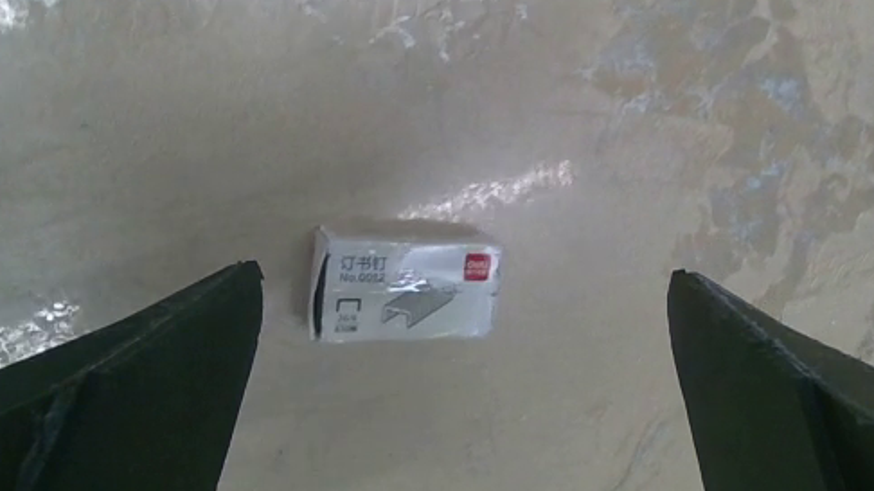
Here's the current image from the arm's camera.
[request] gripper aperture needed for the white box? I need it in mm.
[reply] 36 millimetres
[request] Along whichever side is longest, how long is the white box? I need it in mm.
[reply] 57 millimetres
